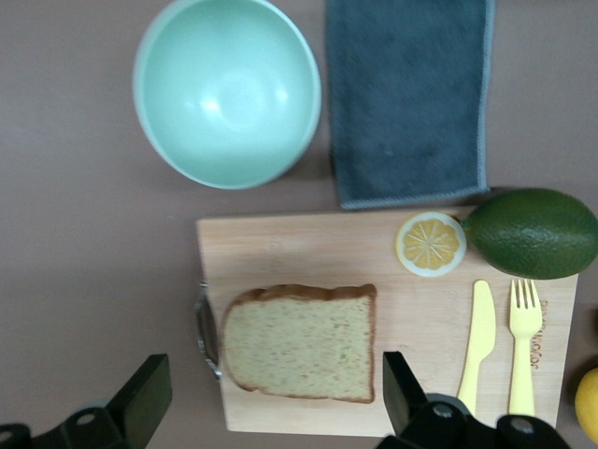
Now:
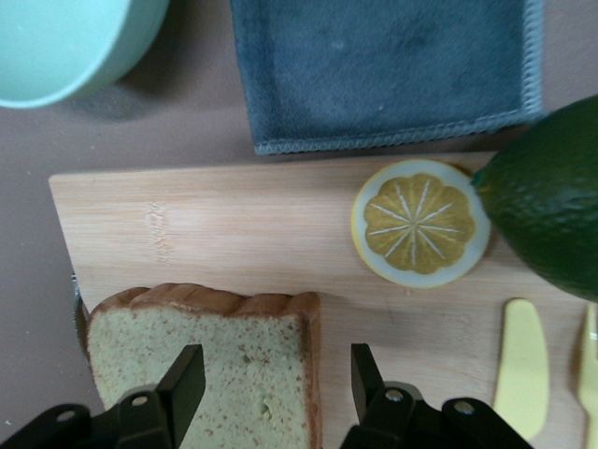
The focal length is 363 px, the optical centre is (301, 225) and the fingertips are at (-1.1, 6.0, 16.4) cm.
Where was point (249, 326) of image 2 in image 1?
[338, 305]
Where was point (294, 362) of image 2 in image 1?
[364, 324]
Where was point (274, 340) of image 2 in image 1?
[353, 312]
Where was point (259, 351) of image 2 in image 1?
[343, 319]
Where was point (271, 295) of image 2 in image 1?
[346, 287]
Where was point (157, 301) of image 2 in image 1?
[279, 295]
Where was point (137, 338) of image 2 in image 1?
[262, 320]
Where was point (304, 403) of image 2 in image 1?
[368, 348]
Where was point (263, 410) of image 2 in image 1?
[342, 356]
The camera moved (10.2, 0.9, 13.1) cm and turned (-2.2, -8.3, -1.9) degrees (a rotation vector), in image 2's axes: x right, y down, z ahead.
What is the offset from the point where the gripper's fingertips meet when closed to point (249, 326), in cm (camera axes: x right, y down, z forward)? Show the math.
Same point in image 1: (338, 305)
Lens distortion: small
Corrected for the turn = (338, 305) rotated by (2.2, 8.3, 1.9) degrees = (389, 294)
Shift in x = 389 - 249 = 140 px
Pixels from centre = 389 - 301 = 88 px
Depth = (focal length · move right - pixels from centre · move ahead) / shift = (363 · 10.2 - 88 · 13.1) / 140 = (3702.6 - 1152.8) / 140 = 2549.8 / 140 = 18.2 cm
Right of the camera = (x - centre x) · depth / focal length = (249 - 301) · 18.2 / 363 = -2.6 cm
Down from the camera = (y - centre y) · depth / focal length = (326 - 225) · 18.2 / 363 = 5.1 cm
Offset = (right, down, depth) - fingertips = (-2.6, 5.1, 18.2) - (-1.1, 6.0, 16.4) = (-1.5, -0.9, 1.8) cm
Would closing now pinch that exact spot? no
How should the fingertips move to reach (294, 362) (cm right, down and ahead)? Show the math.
Same point in image 1: (364, 324)
Lens distortion: small
Corrected for the turn = (364, 324) rotated by (2.2, 8.3, 1.9) degrees = (416, 315)
Shift in x = 416 - 294 = 122 px
Pixels from centre = 416 - 301 = 115 px
Depth = (focal length · move right - pixels from centre · move ahead) / shift = (363 · 10.2 - 115 · 13.1) / 122 = (3702.6 - 1506.5) / 122 = 2196.1 / 122 = 18.0 cm
Right of the camera = (x - centre x) · depth / focal length = (294 - 301) · 18.0 / 363 = -0.3 cm
Down from the camera = (y - centre y) · depth / focal length = (362 - 225) · 18.0 / 363 = 6.8 cm
Offset = (right, down, depth) - fingertips = (-0.3, 6.8, 18.0) - (-1.1, 6.0, 16.4) = (0.8, 0.8, 1.6) cm
Would closing now pinch that exact spot? no
